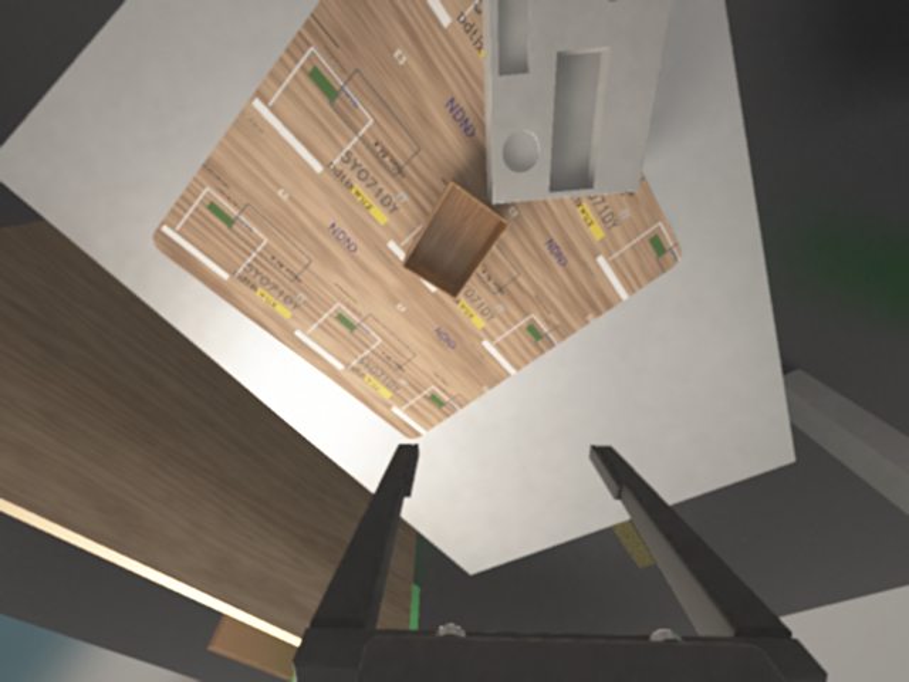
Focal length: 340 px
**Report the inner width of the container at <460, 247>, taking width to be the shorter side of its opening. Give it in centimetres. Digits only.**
6

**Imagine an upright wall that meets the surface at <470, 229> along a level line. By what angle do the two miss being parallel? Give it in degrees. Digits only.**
90

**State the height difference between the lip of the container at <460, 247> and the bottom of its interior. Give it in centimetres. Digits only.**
4

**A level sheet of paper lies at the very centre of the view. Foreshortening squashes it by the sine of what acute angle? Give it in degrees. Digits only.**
60

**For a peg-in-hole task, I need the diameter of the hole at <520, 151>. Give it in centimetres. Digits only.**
3

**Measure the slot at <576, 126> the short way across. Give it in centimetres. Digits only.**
4

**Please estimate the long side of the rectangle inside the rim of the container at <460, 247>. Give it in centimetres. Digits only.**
9

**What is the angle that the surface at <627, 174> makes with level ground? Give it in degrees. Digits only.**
0

